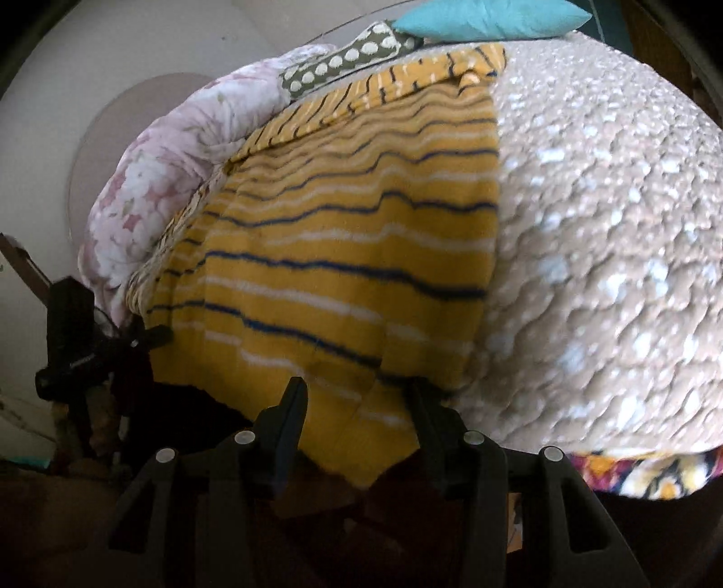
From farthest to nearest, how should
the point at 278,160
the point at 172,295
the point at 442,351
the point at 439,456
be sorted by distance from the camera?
1. the point at 278,160
2. the point at 172,295
3. the point at 442,351
4. the point at 439,456

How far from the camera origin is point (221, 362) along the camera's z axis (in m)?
0.17

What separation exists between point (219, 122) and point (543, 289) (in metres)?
0.78

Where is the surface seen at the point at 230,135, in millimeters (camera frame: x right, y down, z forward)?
(-345, -477, 588)

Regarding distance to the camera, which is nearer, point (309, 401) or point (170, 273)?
point (309, 401)

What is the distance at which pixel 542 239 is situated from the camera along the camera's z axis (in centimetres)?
10.0

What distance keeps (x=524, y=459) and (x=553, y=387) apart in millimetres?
35

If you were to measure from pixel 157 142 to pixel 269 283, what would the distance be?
67.3 cm

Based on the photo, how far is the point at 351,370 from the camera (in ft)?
0.41

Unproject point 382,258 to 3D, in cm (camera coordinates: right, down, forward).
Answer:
(1.2, -2.4, 12.6)

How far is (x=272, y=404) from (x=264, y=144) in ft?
1.13

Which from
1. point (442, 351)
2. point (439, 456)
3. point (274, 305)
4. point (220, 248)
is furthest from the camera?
point (220, 248)

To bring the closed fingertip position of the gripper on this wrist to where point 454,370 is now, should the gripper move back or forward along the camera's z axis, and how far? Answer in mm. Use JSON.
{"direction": "back", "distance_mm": 28}

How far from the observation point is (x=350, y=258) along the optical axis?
13.6 cm

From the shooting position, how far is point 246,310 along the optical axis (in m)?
0.16

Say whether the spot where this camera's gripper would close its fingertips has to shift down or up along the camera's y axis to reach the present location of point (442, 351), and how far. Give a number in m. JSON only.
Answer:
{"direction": "up", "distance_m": 0.021}

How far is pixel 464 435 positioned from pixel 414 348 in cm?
4.2

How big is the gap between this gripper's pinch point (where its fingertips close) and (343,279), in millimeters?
53

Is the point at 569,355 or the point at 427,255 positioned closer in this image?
the point at 569,355

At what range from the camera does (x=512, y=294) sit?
0.10m

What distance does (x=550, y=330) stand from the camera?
88mm

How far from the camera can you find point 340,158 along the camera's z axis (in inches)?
7.84

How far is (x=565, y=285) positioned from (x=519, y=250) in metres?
0.03

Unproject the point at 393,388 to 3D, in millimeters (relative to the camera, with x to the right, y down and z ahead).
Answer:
(15, 31, 110)

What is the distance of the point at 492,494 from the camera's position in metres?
0.05

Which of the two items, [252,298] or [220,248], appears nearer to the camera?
[252,298]

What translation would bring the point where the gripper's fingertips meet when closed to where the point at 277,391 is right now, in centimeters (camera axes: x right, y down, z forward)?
(-4.4, 0.7, 1.2)
